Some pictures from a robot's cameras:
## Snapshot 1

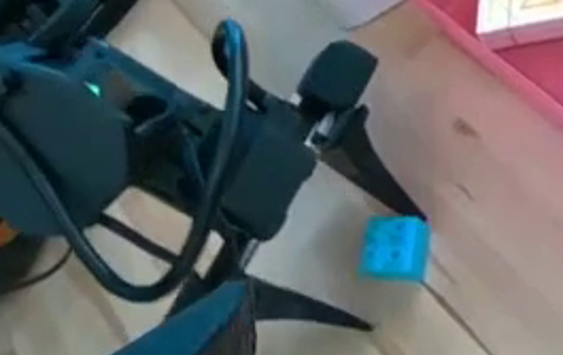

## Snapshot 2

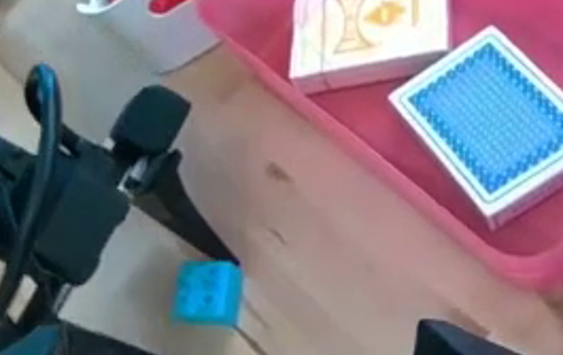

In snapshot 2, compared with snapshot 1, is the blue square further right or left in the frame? left
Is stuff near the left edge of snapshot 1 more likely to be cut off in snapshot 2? yes
